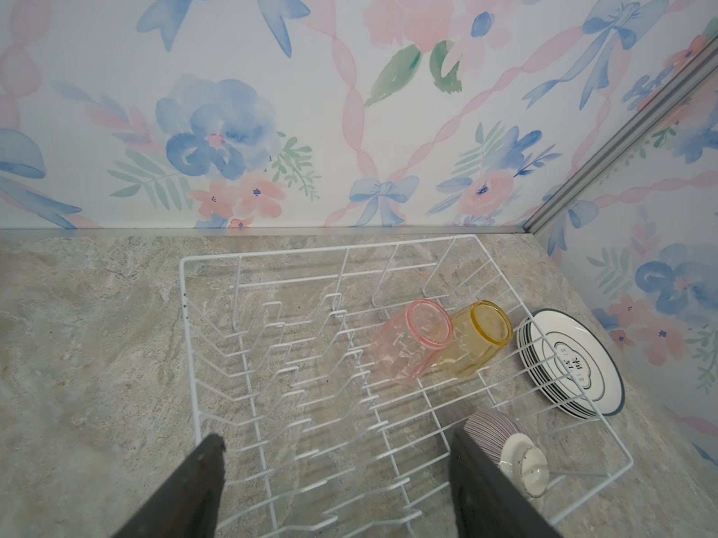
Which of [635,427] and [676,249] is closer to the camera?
[635,427]

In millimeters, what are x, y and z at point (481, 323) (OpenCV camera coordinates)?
(160, 69, 417)

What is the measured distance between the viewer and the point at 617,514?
46.0 cm

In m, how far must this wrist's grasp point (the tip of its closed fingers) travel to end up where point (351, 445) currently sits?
0.317

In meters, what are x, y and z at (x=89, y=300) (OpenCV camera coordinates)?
(-0.341, 0.036, 0.347)

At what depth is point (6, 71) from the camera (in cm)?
26.7

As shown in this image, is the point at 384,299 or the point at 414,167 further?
the point at 414,167

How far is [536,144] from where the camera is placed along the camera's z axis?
2.125 feet

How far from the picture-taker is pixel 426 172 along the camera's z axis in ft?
1.946

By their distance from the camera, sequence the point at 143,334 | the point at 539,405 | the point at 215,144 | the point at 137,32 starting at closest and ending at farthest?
the point at 137,32 < the point at 143,334 < the point at 215,144 < the point at 539,405

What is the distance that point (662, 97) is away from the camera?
2.130ft

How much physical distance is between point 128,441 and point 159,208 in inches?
11.86

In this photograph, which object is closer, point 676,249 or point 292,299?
point 292,299

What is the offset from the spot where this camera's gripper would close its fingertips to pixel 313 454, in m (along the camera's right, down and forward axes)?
(-0.046, 0.152, 0.256)

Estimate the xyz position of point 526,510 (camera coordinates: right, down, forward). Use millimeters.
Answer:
(35, 48, 67)

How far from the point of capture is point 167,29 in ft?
0.971

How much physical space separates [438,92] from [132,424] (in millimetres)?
568

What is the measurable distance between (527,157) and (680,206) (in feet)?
0.955

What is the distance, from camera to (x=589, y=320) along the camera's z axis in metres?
0.708

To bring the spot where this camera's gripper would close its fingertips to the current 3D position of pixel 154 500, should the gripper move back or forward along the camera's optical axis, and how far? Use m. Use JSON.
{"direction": "back", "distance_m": 0.029}

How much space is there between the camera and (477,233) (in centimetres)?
75.5

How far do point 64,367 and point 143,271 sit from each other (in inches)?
5.41

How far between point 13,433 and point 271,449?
0.822ft

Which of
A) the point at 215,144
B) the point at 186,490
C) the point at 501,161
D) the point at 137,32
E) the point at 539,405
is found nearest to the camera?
the point at 186,490

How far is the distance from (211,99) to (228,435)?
0.374 m

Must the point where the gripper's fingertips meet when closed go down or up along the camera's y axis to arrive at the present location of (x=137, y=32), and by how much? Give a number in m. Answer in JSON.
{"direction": "up", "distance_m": 0.275}

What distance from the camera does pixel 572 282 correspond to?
81.7cm
